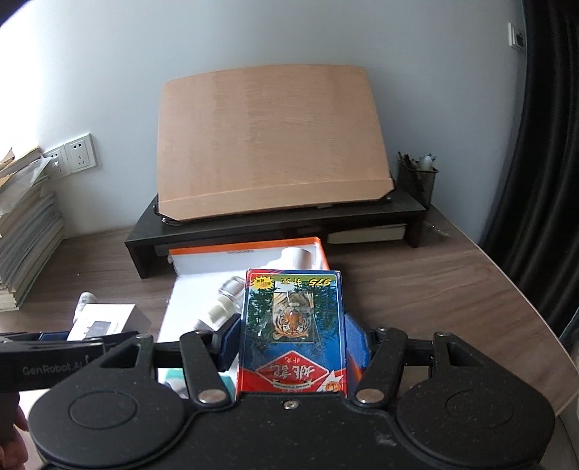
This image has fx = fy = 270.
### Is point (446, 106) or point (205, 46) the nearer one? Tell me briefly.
Should be point (205, 46).

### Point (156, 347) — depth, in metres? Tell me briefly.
Looks like 0.084 m.

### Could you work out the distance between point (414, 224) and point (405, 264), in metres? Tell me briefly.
About 0.073 m apart.

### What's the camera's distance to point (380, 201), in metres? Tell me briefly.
Around 0.430 m.

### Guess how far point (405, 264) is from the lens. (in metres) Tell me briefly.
Around 0.413 m.

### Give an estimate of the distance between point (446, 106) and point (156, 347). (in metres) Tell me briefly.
Looks like 0.720 m.

